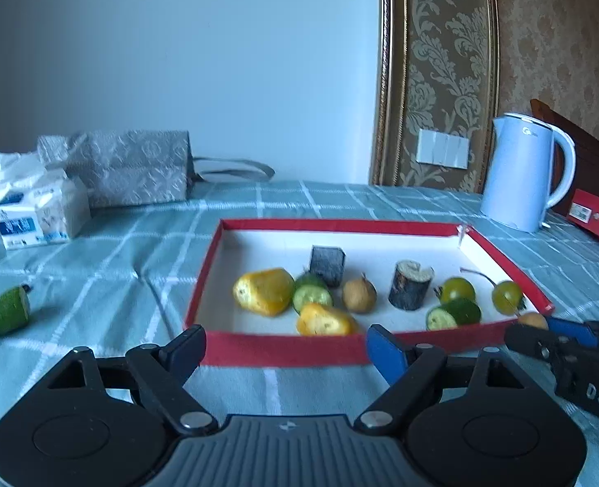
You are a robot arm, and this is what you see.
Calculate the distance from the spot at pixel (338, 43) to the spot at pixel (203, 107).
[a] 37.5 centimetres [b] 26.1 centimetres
a
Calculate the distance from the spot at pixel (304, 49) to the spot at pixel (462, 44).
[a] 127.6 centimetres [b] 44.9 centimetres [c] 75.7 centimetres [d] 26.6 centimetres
b
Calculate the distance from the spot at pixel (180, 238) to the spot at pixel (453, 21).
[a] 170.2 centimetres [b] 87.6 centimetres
b
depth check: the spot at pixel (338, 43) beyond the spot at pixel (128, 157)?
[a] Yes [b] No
a
